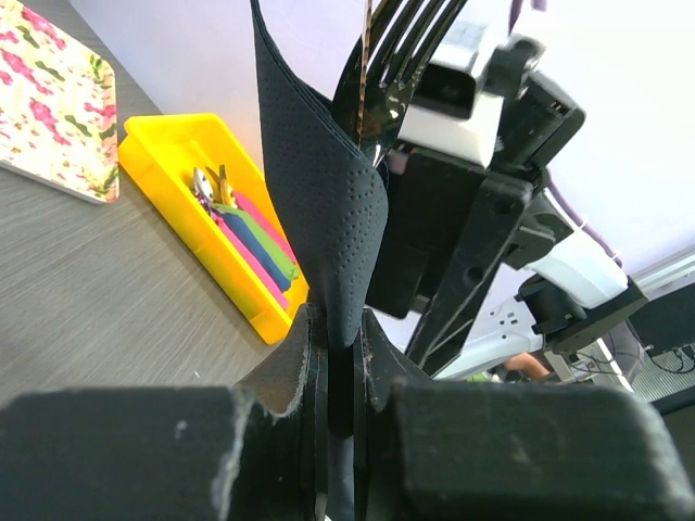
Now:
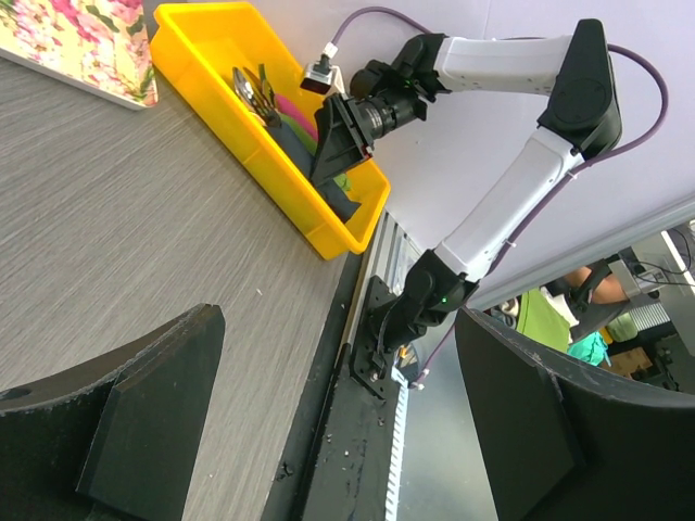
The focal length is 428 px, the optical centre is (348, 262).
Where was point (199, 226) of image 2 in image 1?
[143, 310]
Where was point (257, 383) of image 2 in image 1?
hidden
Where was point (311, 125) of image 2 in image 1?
[265, 219]
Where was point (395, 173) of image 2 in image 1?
hidden
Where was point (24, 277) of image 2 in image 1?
out of view
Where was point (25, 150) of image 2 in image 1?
out of view
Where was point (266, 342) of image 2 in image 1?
hidden
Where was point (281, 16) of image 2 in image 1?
[243, 126]
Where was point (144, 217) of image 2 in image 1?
[90, 301]
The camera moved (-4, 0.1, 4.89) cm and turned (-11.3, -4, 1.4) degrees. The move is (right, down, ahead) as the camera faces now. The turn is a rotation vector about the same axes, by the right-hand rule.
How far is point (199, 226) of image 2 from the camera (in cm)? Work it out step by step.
Match in image 1: (143, 310)
Lens distortion: small
Without the rotation = (143, 310) rotated by (11.3, 4, -1.4) degrees = (179, 230)
Shift in x = 179 − 199 = -20 px
Pixels from centre = 179 − 348 = -169 px
Depth = (focal length × move right − pixels from centre × move ahead) ÷ shift = (428 × (-4) − (-169) × 4.89) ÷ (-20) = (-1712 − (-826.41)) ÷ (-20) = -885.59 ÷ (-20) = 44.3 cm
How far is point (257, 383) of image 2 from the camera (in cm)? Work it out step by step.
Match in image 1: hidden, so can't triangulate
Estimated depth ≈ 40.9 cm
